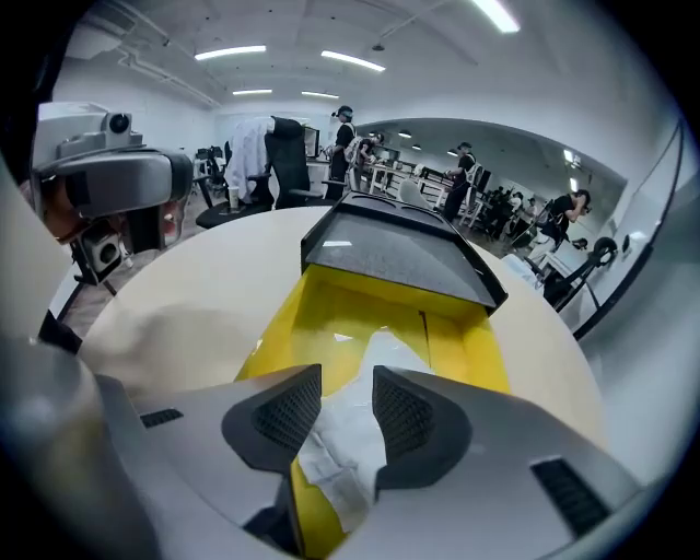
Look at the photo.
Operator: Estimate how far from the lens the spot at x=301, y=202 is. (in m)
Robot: Around 1.142 metres.
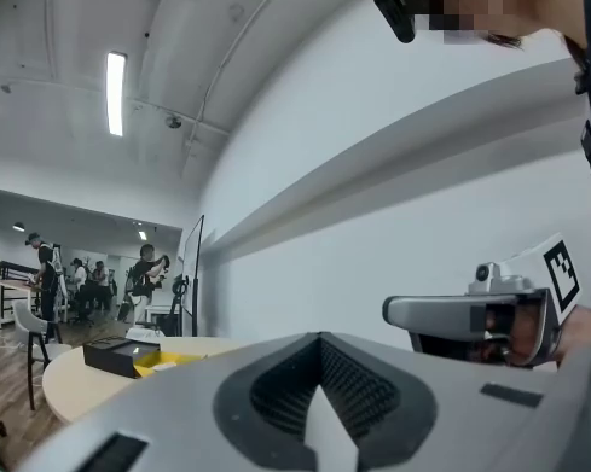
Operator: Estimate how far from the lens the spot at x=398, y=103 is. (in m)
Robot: Around 0.418 metres.
